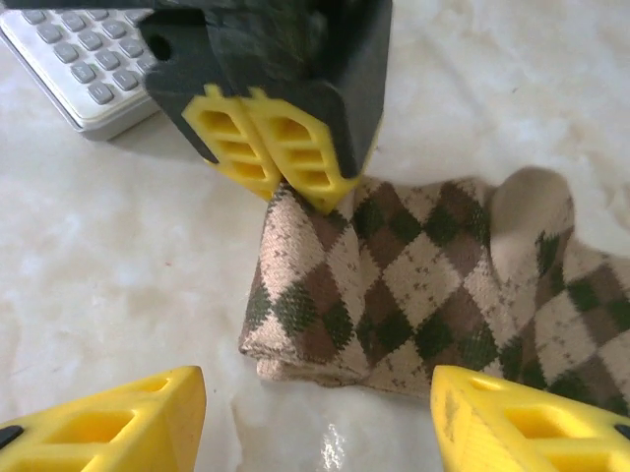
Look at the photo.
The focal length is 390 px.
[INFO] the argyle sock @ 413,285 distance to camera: 14.0 centimeters
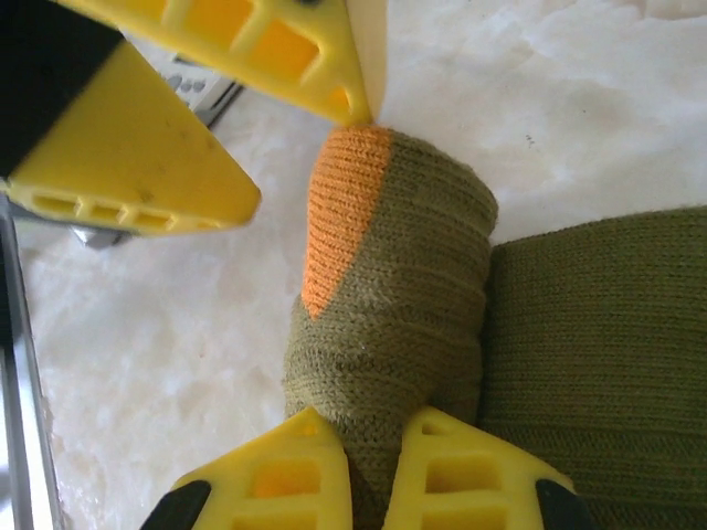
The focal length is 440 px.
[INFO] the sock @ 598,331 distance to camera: 9.7 centimeters
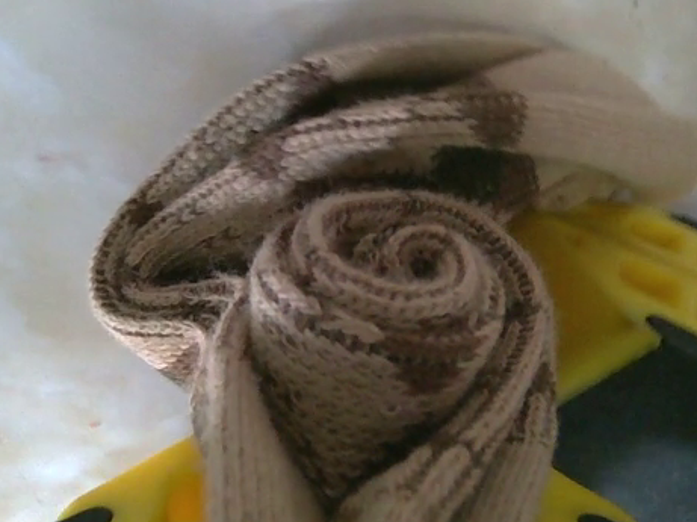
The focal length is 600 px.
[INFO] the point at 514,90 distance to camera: 9.8 centimeters
